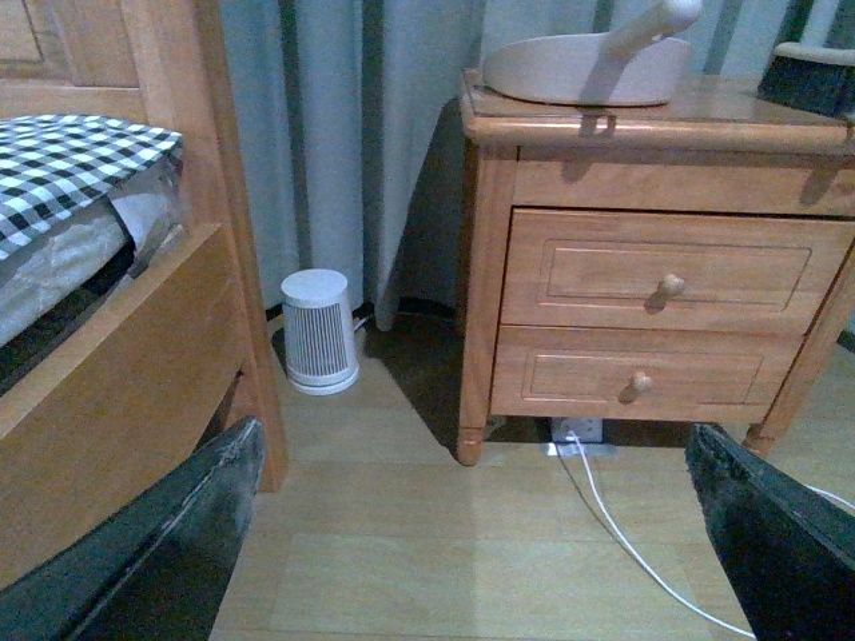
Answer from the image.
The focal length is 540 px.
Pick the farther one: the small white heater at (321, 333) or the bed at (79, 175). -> the small white heater
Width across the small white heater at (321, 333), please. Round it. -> about 0.12 meters
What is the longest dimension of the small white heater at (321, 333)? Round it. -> about 0.22 meters
